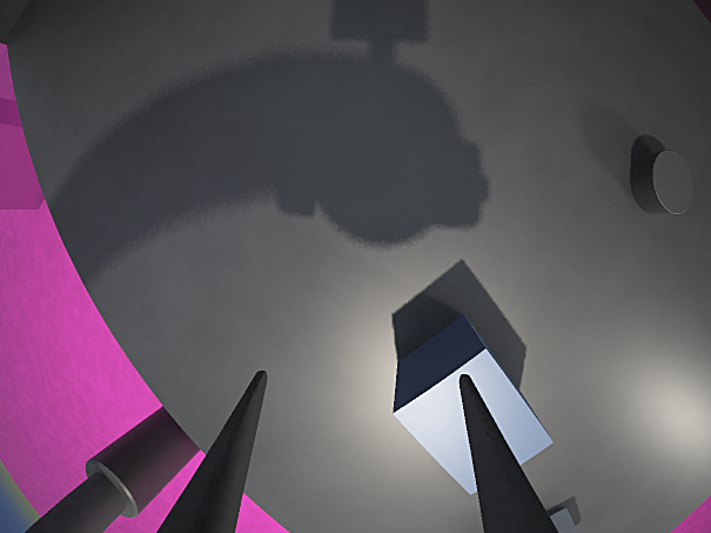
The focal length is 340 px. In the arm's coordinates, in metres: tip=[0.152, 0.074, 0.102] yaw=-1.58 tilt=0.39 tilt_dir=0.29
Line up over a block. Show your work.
Block: at (441, 400)
Going straight down, the gripper lands at: (384, 307)
Gap right in the picture ≈ 0.032 m
Gap up in the picture ≈ -0.030 m
Picture right, in the arm's axes = (cos(yaw), sin(yaw)) = (cos(-1.58), sin(-1.58)) = (-0.009, -1.000)
Picture up, in the arm's axes = (-sin(yaw), cos(yaw)) = (1.000, -0.009)
Move = gap right × picture right + gap up × picture up = 0.032 × (-0.009, -1.000) + (-0.030) × (1.000, -0.009) = (-0.030, -0.032) m
Goal = tip + move = (0.152, 0.074) + (-0.030, -0.032) = (0.122, 0.042) m
Length of the move = √((-0.030)² + (-0.032)²) = 0.044 m
Lined up before the move (within 0.02 m)? 0.044 ≥ 0.02, so no
